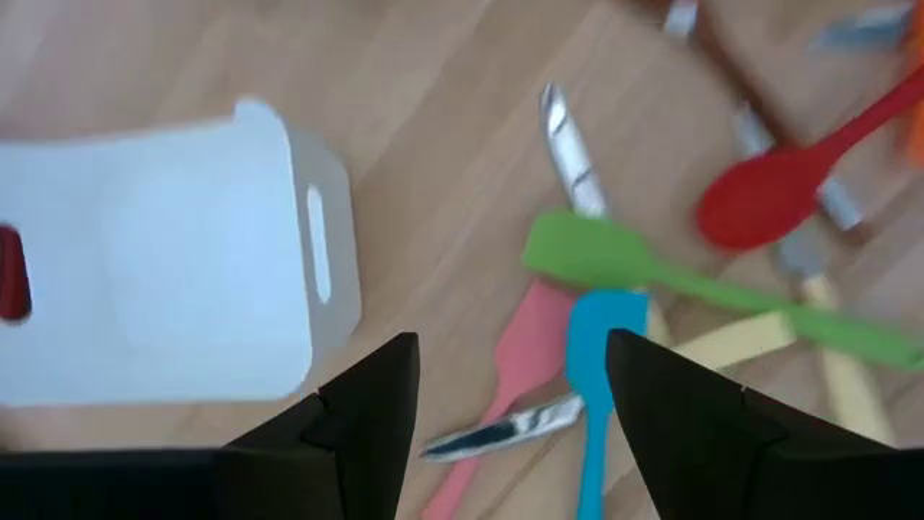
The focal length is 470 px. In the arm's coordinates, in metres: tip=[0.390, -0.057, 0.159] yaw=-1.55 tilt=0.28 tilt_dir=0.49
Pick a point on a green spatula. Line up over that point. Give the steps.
Green spatula: at (679, 282)
Going straight down, the gripper lands at: (521, 269)
Offset right in the picture ~ 0.082 m
Offset up in the picture ~ -0.004 m
Picture right, in the arm's axes = (cos(yaw), sin(yaw)) = (cos(-1.55), sin(-1.55)) = (0.021, -1.000)
Picture up, in the arm's axes = (-sin(yaw), cos(yaw)) = (1.000, 0.021)
Move = offset right * picture right + offset up * picture up = 0.082 * (0.021, -1.000) + (-0.004) * (1.000, 0.021) = (-0.002, -0.082) m
New position = tip + move = (0.390, -0.057) + (-0.002, -0.082) = (0.388, -0.139) m
Length of the move = sqrt((-0.002)**2 + (-0.082)**2) = 0.082 m
Lined up before moving (within 0.02 m)? 0.082 >= 0.02, so no
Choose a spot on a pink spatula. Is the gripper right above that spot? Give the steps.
Pink spatula: at (517, 354)
Going straight down, the gripper lands at: (521, 269)
Offset right in the picture ~ -0.002 m
Offset up in the picture ~ -0.049 m
Picture right, in the arm's axes = (cos(yaw), sin(yaw)) = (cos(-1.55), sin(-1.55)) = (0.021, -1.000)
Picture up, in the arm's axes = (-sin(yaw), cos(yaw)) = (1.000, 0.021)
Move = offset right * picture right + offset up * picture up = -0.002 * (0.021, -1.000) + (-0.049) * (1.000, 0.021) = (-0.049, 0.001) m
New position = tip + move = (0.390, -0.057) + (-0.049, 0.001) = (0.341, -0.056) m
Length of the move = sqrt((-0.049)**2 + 0.001**2) = 0.049 m
Lined up (within 0.02 m)? 0.049 >= 0.02, so no
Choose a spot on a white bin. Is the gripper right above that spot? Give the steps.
White bin: at (159, 275)
Going straight down, the gripper lands at: (521, 269)
Offset right in the picture ~ -0.191 m
Offset up in the picture ~ 0.000 m
Picture right, in the arm's axes = (cos(yaw), sin(yaw)) = (cos(-1.55), sin(-1.55)) = (0.021, -1.000)
Picture up, in the arm's axes = (-sin(yaw), cos(yaw)) = (1.000, 0.021)
Move = offset right * picture right + offset up * picture up = -0.191 * (0.021, -1.000) + 0.000 * (1.000, 0.021) = (-0.004, 0.191) m
New position = tip + move = (0.390, -0.057) + (-0.004, 0.191) = (0.386, 0.134) m
Length of the move = sqrt((-0.004)**2 + 0.191**2) = 0.191 m
Lined up (within 0.02 m)? 0.191 >= 0.02, so no
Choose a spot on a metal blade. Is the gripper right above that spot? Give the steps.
Metal blade: at (498, 426)
Going straight down, the gripper lands at: (521, 269)
Offset right in the picture ~ -0.012 m
Offset up in the picture ~ -0.092 m
Picture right, in the arm's axes = (cos(yaw), sin(yaw)) = (cos(-1.55), sin(-1.55)) = (0.021, -1.000)
Picture up, in the arm's axes = (-sin(yaw), cos(yaw)) = (1.000, 0.021)
Move = offset right * picture right + offset up * picture up = -0.012 * (0.021, -1.000) + (-0.092) * (1.000, 0.021) = (-0.092, 0.010) m
New position = tip + move = (0.390, -0.057) + (-0.092, 0.010) = (0.298, -0.047) m
Length of the move = sqrt((-0.092)**2 + 0.010**2) = 0.093 m
Lined up (within 0.02 m)? 0.093 >= 0.02, so no
